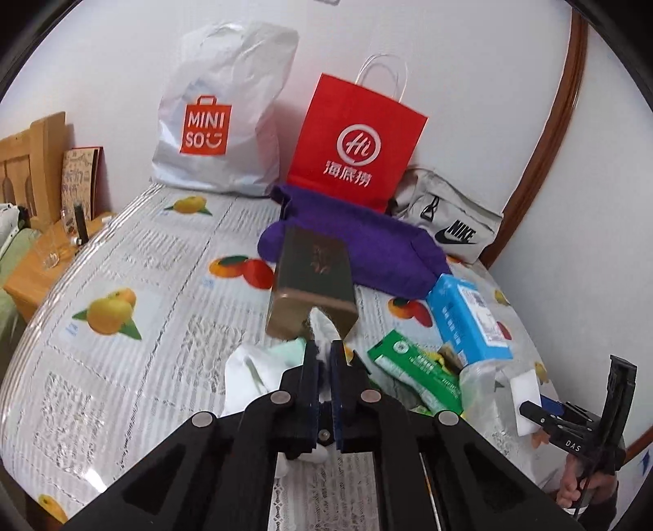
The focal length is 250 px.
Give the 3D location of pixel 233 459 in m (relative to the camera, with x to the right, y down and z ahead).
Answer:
(-0.022, 0.043, 0.047)

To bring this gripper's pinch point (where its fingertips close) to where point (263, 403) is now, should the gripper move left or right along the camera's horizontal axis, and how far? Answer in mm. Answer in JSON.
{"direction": "left", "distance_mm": 18}

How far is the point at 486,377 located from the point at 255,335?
0.865ft

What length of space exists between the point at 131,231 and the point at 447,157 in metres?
0.731

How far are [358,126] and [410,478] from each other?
500 millimetres

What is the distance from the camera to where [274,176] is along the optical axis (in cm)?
46.0

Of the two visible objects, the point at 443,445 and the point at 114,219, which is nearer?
the point at 443,445

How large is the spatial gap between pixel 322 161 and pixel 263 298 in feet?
1.038

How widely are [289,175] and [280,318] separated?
352 millimetres

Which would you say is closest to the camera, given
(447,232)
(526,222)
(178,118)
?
(178,118)

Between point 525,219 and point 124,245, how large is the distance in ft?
3.406

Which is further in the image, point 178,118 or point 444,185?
point 444,185

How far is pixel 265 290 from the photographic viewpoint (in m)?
0.290

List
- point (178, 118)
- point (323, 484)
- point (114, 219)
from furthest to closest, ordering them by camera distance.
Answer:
1. point (178, 118)
2. point (114, 219)
3. point (323, 484)

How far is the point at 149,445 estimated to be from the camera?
12.6 cm

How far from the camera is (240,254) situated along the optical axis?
1.050ft

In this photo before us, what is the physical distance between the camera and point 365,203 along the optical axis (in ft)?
1.681

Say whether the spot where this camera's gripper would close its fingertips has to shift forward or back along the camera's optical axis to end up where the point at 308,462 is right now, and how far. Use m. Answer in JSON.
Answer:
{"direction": "forward", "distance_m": 0.035}

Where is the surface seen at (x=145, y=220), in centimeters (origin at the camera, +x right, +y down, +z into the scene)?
(-26.8, -9.4, 30.0)

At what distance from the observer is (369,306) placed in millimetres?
334

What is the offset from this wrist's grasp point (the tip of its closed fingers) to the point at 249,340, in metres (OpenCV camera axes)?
(-0.072, 0.021, 0.105)

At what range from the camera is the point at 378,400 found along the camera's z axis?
72 millimetres

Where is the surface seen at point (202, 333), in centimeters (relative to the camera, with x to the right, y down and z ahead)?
(-11.6, 4.8, 21.9)

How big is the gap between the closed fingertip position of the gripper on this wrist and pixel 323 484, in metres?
0.129

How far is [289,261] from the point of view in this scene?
0.808 feet

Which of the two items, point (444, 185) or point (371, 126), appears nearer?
point (371, 126)

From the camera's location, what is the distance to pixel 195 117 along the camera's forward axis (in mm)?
298
